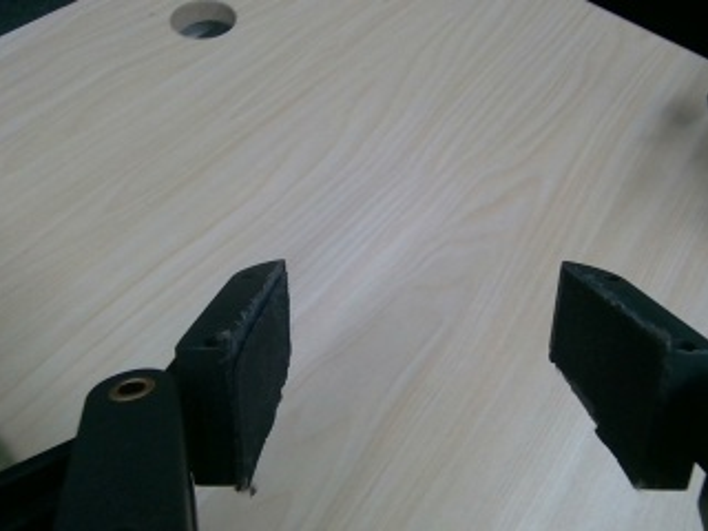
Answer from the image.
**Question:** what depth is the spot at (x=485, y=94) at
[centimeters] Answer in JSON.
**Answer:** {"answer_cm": 35.3}

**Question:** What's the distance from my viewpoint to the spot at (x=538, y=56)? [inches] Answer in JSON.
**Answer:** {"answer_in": 14.9}

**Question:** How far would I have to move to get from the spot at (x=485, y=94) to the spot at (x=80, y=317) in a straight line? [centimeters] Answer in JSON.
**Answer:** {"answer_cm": 30.1}

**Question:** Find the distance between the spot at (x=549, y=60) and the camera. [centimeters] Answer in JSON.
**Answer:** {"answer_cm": 37.6}

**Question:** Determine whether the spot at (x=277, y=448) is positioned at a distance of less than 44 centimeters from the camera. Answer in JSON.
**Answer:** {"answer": true}

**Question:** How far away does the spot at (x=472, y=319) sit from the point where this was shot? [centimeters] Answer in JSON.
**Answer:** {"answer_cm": 25.9}

